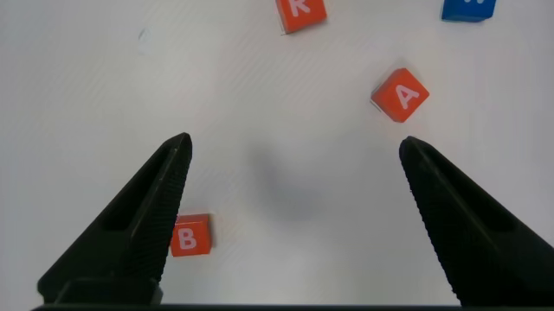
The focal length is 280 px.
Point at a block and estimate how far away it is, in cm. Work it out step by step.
Pixel: (401, 94)
Edges: (383, 111), (416, 79)
Size in the image = √((416 - 383)² + (111 - 79)²) = 46 px
Real size ≈ 3.3 cm
Distance from the camera = focal length × real size / size in the image = 280 × 3.3 / 46 = 20.1 cm
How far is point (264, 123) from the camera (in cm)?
22.1
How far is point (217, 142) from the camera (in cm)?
22.2
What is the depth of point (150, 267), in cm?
8.1
